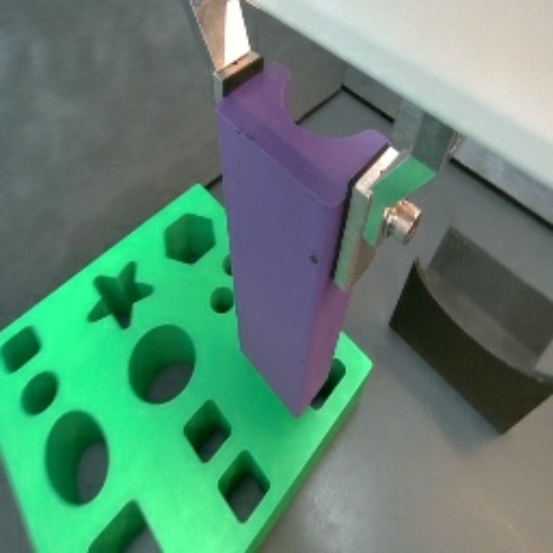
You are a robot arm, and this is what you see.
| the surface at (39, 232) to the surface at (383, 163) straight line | 34.5 cm |
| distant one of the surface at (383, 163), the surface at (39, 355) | the surface at (39, 355) |
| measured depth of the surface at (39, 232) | 33.3 cm |
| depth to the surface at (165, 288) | 29.8 cm |
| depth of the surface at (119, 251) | 31.7 cm |
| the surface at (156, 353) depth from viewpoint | 29.5 cm |
